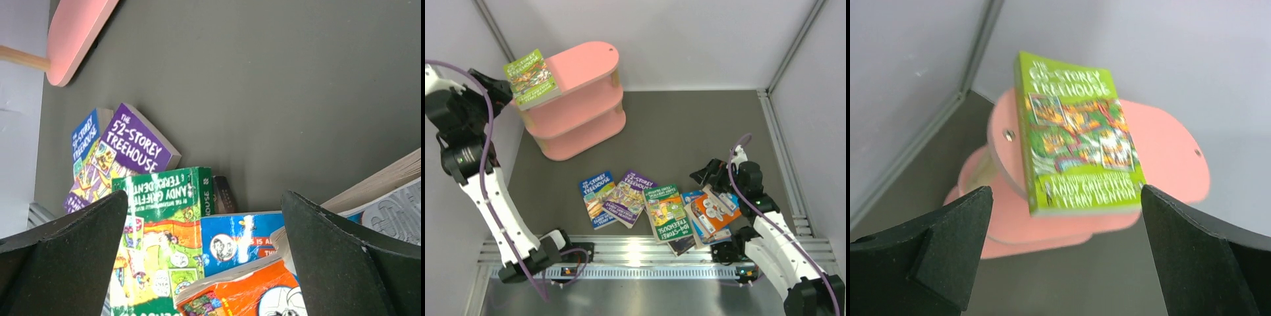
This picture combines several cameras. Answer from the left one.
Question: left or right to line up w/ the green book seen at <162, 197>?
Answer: left

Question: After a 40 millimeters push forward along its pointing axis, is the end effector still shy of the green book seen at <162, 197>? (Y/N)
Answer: Y

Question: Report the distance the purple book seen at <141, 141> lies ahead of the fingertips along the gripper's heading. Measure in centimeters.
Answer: 16 centimeters

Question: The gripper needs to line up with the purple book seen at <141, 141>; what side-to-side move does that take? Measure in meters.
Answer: left: 0.09 meters

